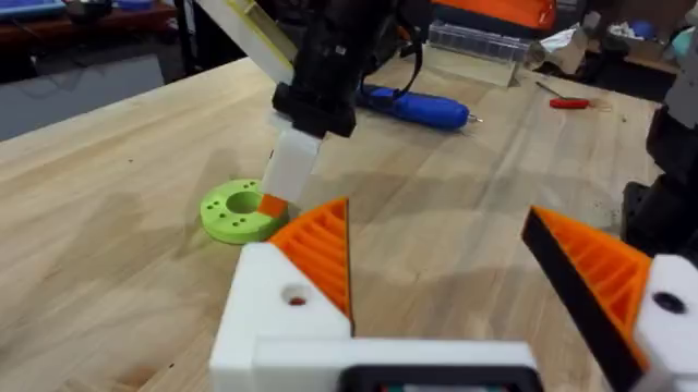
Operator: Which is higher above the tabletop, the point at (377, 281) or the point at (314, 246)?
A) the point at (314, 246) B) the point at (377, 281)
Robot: A
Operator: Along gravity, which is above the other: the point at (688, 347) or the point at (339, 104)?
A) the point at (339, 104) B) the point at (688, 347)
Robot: B
